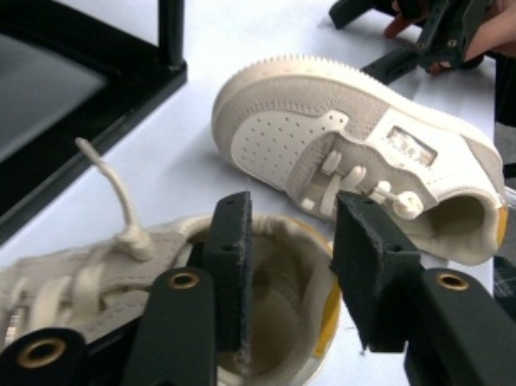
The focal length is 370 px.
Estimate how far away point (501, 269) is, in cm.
30.4
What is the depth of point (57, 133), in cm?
19.5
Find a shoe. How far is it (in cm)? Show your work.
Location: (318, 130)
Opposite edges: (222, 89), (505, 223)
Span in the image = √((505 - 222)² + (223 - 89)²) = 313 px
Physical span ≈ 15.2 cm
Depth = focal length · physical span / span in the image = 370 · 15.2 / 313 = 18.0 cm
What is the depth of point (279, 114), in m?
0.171
